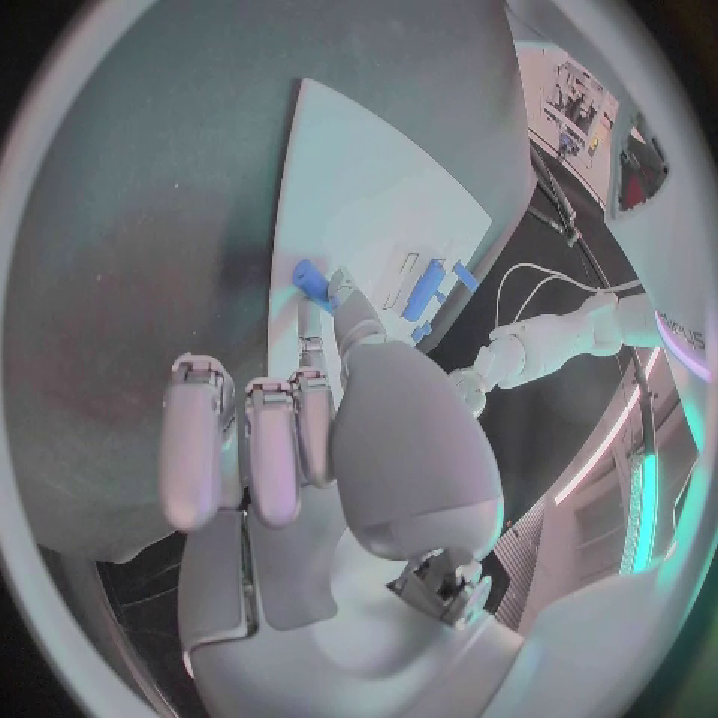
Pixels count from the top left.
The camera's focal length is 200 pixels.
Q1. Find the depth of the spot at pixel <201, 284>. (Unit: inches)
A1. 3.2in from the camera.

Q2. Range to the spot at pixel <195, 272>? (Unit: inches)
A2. The depth is 2.9in.

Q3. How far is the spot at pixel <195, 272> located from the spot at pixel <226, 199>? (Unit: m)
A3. Looks like 0.031m.

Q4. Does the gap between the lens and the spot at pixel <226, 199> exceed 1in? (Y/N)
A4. Y

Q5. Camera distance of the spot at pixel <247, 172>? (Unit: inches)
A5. 2.5in or so.

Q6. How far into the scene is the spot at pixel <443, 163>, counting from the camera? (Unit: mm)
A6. Roughly 129mm.

